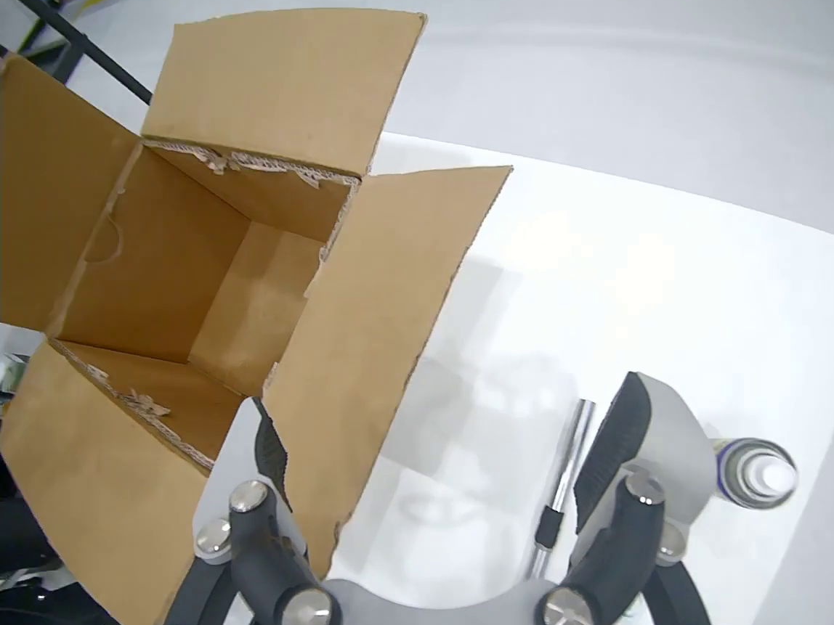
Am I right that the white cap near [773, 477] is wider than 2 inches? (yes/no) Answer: No.
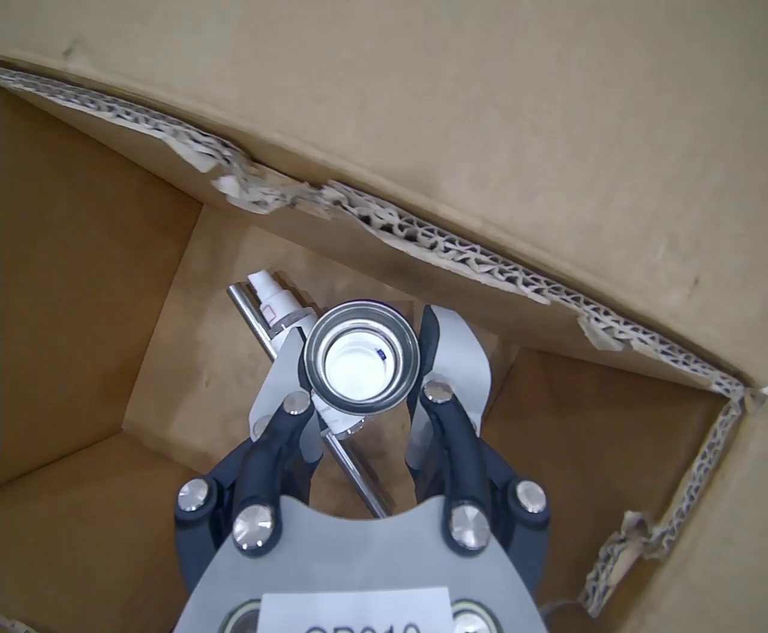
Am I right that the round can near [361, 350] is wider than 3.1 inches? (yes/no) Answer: No.
